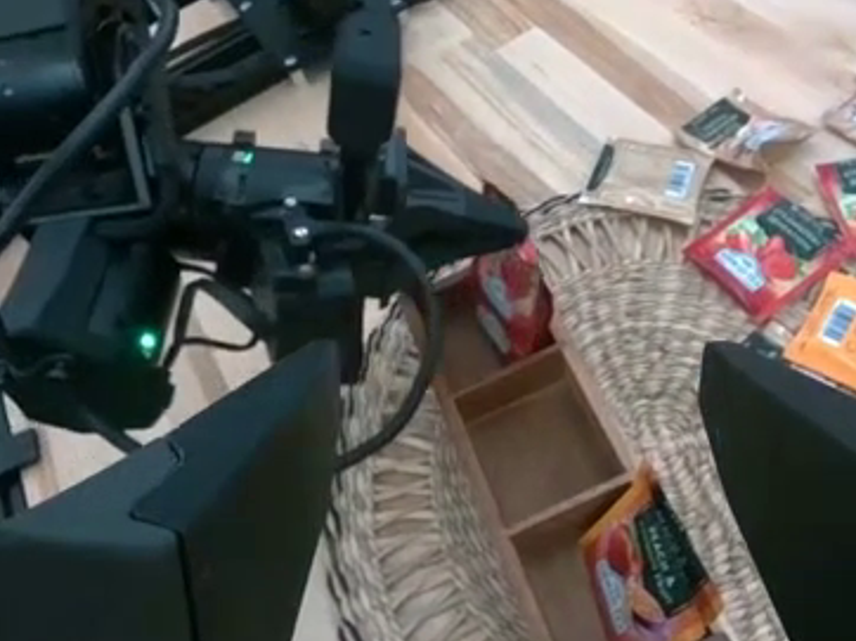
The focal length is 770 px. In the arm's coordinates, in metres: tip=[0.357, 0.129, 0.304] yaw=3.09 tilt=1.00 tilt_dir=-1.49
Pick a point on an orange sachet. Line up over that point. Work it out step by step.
Orange sachet: pixel (649, 561)
Where the gripper would land: below the image
Error right in the image ≈ 0.024 m
Error up in the image ≈ 0.030 m
Image right, in the arm's axes = (cos(yaw), sin(yaw)) = (cos(3.09), sin(3.09)) = (-0.999, 0.052)
Image up, in the arm's axes = (-sin(yaw), cos(yaw)) = (-0.052, -0.999)
Move = error right * image right + error up * image up = 0.024 * (-0.999, 0.052) + 0.030 * (-0.052, -0.999) = (-0.026, -0.029) m
New position = tip + move = (0.357, 0.129) + (-0.026, -0.029) = (0.331, 0.100) m
Distance to move = sqrt((-0.026)^2 + (-0.029)^2) = 0.039 m
Lined up already (within 0.02 m)? 0.039 >= 0.02, so no
